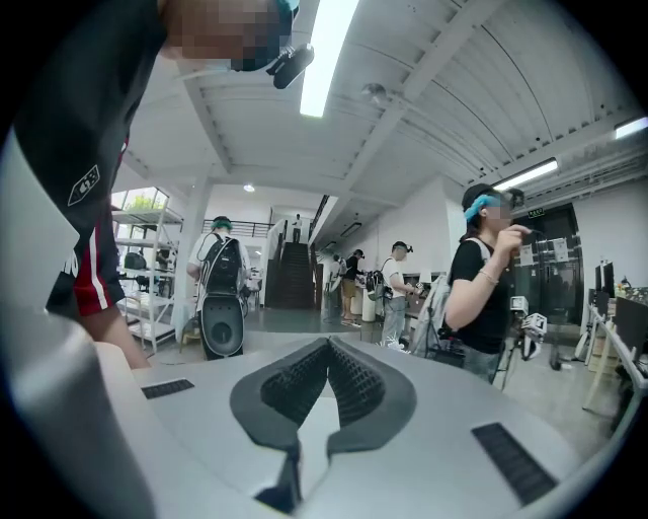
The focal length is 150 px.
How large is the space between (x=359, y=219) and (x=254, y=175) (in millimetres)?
3319

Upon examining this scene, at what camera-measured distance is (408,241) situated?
2.956 metres

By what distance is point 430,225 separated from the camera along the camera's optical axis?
2384mm

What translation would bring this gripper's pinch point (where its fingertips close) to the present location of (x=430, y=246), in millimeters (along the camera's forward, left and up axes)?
(2241, -1806, 264)

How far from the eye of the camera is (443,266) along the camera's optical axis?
80.32 inches

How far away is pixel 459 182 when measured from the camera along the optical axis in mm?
2319

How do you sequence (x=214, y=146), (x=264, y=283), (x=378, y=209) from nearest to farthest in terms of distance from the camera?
(x=214, y=146), (x=378, y=209), (x=264, y=283)

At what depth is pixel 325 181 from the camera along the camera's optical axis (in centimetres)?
270.9

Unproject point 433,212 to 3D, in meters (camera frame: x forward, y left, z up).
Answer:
(2.328, -1.895, 0.825)

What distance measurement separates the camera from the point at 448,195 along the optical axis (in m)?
2.148

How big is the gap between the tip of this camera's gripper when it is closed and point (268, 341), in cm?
238.1

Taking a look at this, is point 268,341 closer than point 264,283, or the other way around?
point 268,341

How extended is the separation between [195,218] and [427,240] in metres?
4.047

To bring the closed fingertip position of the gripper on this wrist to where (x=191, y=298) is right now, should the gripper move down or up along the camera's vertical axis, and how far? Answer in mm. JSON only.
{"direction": "down", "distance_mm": 598}

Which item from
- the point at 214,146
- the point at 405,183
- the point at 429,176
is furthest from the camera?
the point at 405,183

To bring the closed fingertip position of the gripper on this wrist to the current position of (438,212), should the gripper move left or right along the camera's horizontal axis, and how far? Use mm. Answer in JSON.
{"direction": "right", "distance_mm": 1922}

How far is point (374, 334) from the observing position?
274.2 centimetres

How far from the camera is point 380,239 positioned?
4082 mm

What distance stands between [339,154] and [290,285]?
411.0cm

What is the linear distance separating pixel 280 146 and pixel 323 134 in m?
0.704

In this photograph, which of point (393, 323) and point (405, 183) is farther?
point (405, 183)

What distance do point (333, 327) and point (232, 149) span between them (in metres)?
3.621

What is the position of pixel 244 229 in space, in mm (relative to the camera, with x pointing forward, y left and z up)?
(5683, 3295, 1184)

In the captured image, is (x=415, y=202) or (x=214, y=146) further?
(x=415, y=202)

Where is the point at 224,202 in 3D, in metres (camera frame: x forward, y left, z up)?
(5.098, 3.953, 2.198)

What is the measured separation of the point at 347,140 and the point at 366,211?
248.2 centimetres

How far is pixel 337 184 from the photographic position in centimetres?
275.9
